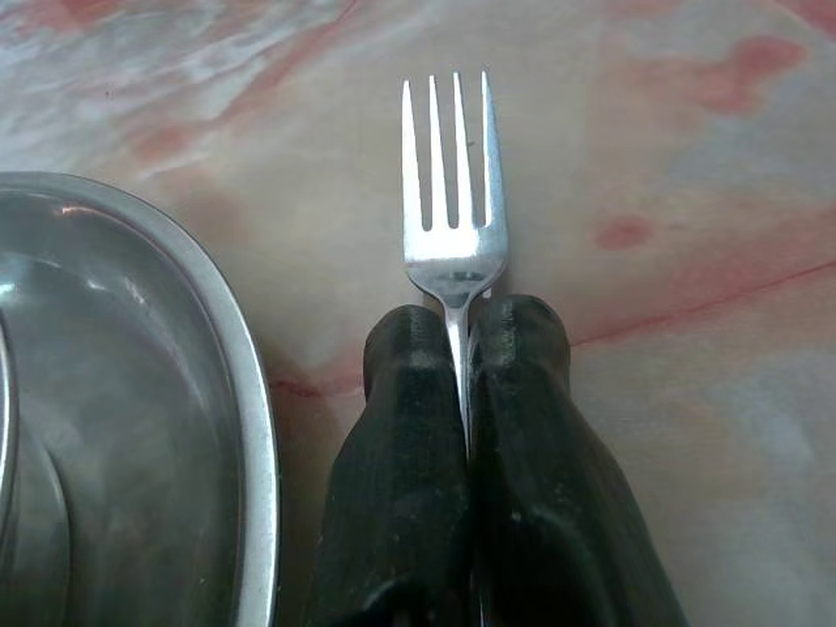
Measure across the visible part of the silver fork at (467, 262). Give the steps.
Real size: about 2.3 cm
Opposite edges: (407, 264), (505, 262)
Size in pixels = sqrt((505 - 407)^2 + (264 - 262)^2) = 98 px
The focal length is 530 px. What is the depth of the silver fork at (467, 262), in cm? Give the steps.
Depth = focal length * real size / size in pixels = 530 * 2.3 / 98 = 12.4 cm
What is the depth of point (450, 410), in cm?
7.3
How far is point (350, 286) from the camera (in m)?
0.13
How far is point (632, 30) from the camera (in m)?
0.17
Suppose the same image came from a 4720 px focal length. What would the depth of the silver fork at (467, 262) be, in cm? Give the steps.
Depth = focal length * real size / size in pixels = 4720 * 2.3 / 98 = 110.8 cm
